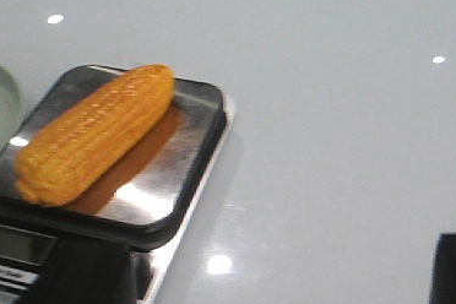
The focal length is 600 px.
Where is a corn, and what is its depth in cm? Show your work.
Location: (72, 150)
Edge pixels: (22, 197), (163, 66)
Apparent size = √((163 − 22)² + (197 − 66)²) = 192 px
True size ≈ 12.9 cm
Distance = focal length × true size ÷ apparent size = 600 × 12.9 ÷ 192 = 40.3 cm
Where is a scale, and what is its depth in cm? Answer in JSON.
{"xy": [139, 207], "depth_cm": 38.6}
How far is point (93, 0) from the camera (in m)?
0.638
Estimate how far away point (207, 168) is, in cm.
42.8
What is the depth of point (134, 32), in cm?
59.3
